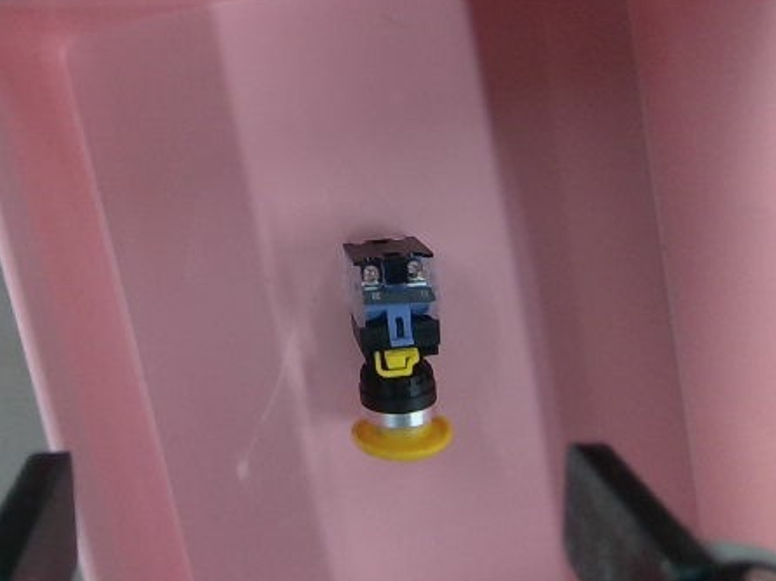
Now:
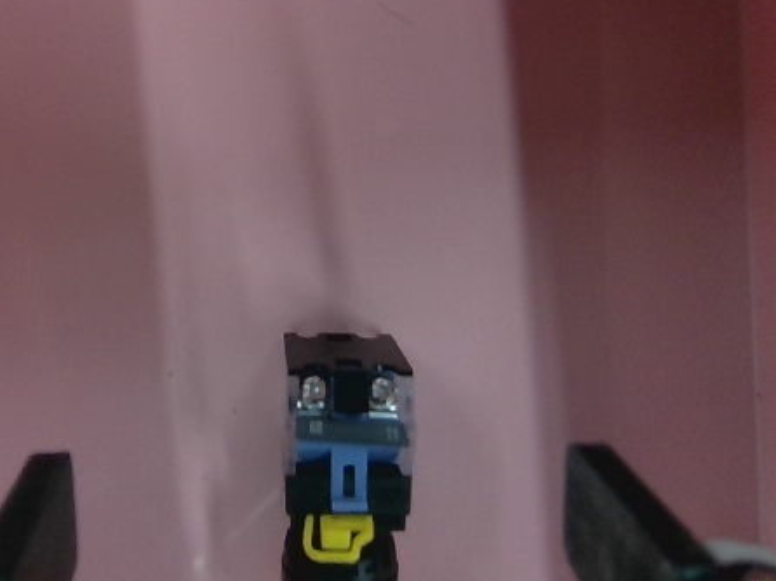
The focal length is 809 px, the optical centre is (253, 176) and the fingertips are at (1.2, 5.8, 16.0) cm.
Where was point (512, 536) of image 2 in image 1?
[507, 356]
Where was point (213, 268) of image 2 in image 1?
[290, 206]
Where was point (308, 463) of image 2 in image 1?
[373, 319]
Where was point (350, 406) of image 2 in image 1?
[396, 280]
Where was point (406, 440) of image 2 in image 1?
[433, 298]
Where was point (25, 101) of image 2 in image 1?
[148, 108]
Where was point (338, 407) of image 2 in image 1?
[388, 282]
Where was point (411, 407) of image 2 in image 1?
[434, 277]
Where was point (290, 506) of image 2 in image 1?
[364, 348]
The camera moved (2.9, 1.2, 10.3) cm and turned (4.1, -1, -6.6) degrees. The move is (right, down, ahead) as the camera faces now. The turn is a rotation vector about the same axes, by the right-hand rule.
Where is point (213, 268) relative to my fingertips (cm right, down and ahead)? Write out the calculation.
In image 1: (290, 206)
Lens distortion: small
Corrected for the turn = (290, 206) rotated by (-4.1, 1, 6.6) degrees = (297, 269)
Shift in x = 297 - 213 = 84 px
Pixels from centre = 297 - 253 = 44 px
Depth = (focal length × move right - pixels from centre × move ahead) / shift = (809 × 2.9 - 44 × 10.3) / 84 = (2346.1 - 453.2) / 84 = 1892.9 / 84 = 22.5 cm
Right of the camera = (x - centre x) × depth / focal length = (213 - 253) × 22.5 / 809 = -1.1 cm
Down from the camera = (y - centre y) × depth / focal length = (268 - 176) × 22.5 / 809 = 2.6 cm
From the fingertips = (right, down, depth) - fingertips = (-1.1, 2.6, 22.5) - (1.2, 5.8, 16.0) = (-2.3, -3.2, 6.5) cm
Between the fingers? no
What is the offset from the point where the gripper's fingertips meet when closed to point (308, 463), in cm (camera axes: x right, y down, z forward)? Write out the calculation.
In image 1: (373, 319)
Lens distortion: small
Corrected for the turn = (373, 319) rotated by (-4.1, 1, 6.6) degrees = (369, 394)
Shift in y = 394 - 463 = -69 px
Pixels from centre = 394 - 176 = 218 px
Depth = (focal length × move down - pixels from centre × move ahead) / shift = (809 × 1.2 - 218 × 10.3) / (-69) = (970.8 - 2245.4) / (-69) = -1274.6 / (-69) = 18.5 cm
Right of the camera = (x - centre x) × depth / focal length = (308 - 253) × 18.5 / 809 = 1.3 cm
Down from the camera = (y - centre y) × depth / focal length = (463 - 176) × 18.5 / 809 = 6.6 cm
From the fingertips = (right, down, depth) - fingertips = (1.3, 6.6, 18.5) - (1.2, 5.8, 16.0) = (0.1, 0.8, 2.5) cm
Between the fingers? no
